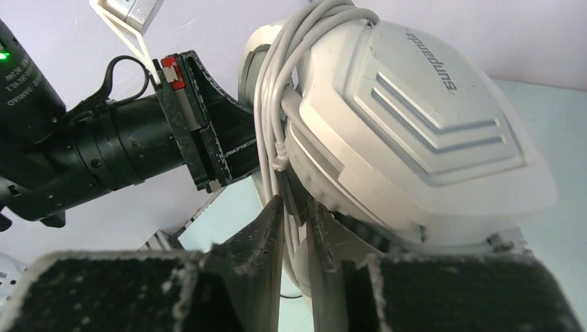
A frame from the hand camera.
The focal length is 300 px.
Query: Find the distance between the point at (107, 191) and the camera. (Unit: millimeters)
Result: Approximately 205 millimeters
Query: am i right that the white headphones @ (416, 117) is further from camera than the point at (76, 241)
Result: No
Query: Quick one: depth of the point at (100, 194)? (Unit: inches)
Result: Approximately 8.0 inches
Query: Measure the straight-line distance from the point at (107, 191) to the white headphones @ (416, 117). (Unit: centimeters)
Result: Approximately 20.4 centimeters
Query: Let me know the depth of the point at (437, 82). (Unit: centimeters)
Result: Approximately 10.7 centimeters
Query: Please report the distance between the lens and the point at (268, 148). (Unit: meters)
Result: Approximately 0.137 meters
